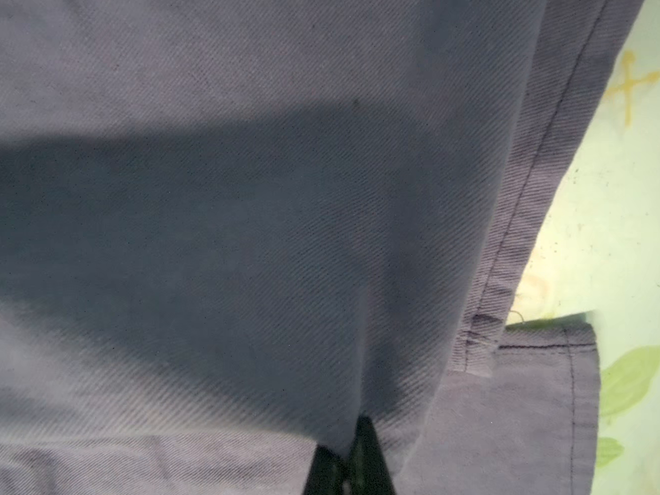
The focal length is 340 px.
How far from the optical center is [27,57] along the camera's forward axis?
13.0 cm

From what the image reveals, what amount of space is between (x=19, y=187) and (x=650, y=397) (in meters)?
0.319

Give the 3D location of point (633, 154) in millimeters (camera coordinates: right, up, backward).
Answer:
(132, 38, -140)

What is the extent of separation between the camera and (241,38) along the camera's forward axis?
0.413 ft

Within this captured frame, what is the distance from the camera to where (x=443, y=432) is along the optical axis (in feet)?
0.615

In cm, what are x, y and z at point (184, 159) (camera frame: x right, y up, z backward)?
(-5.8, 3.3, -13.7)

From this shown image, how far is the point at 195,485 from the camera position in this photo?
186 mm

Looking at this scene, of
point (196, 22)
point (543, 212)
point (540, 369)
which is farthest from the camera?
point (540, 369)

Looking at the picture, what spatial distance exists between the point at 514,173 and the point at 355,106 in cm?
7.3

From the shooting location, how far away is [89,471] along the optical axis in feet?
0.593

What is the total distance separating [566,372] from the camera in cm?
17.1

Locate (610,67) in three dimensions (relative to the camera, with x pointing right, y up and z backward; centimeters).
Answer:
(11.0, 6.6, -12.6)

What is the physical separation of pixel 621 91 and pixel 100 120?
211 mm

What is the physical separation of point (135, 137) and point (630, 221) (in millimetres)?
218

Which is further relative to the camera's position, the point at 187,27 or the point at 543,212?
the point at 543,212

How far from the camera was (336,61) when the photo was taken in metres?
0.129

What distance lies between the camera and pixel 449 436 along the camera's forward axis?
18.8 centimetres

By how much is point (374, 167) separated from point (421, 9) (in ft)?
0.185

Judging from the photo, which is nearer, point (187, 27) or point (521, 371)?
point (187, 27)

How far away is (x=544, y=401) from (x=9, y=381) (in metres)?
0.230

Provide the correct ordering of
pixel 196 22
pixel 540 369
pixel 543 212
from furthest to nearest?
pixel 540 369 → pixel 543 212 → pixel 196 22

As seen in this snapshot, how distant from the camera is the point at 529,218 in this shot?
0.479 feet
